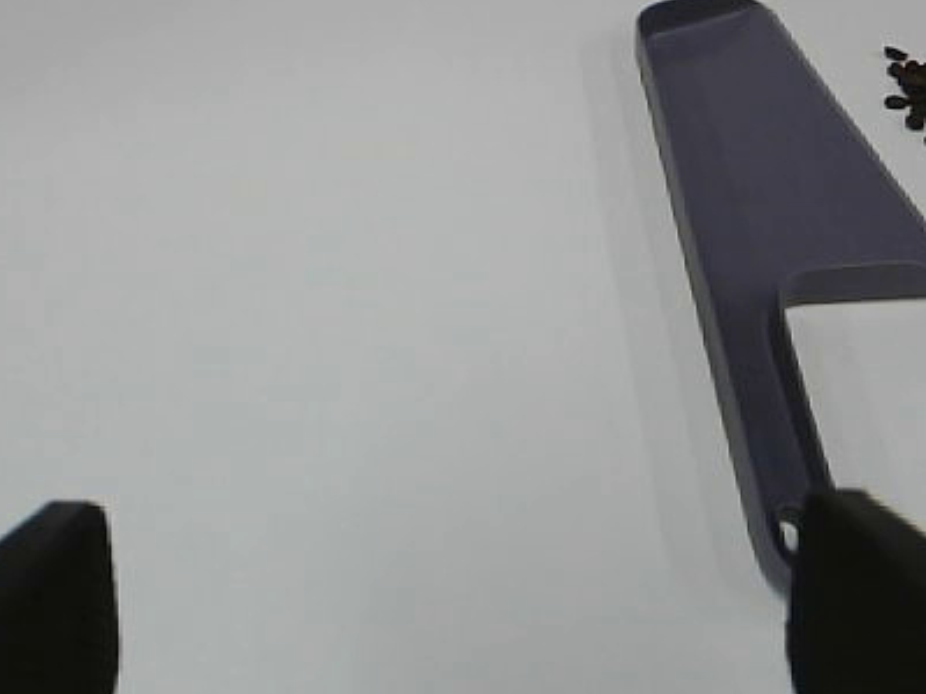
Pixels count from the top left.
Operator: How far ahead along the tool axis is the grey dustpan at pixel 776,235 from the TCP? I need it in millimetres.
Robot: 371 mm
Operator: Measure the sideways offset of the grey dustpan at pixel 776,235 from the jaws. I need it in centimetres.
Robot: Right by 15 cm
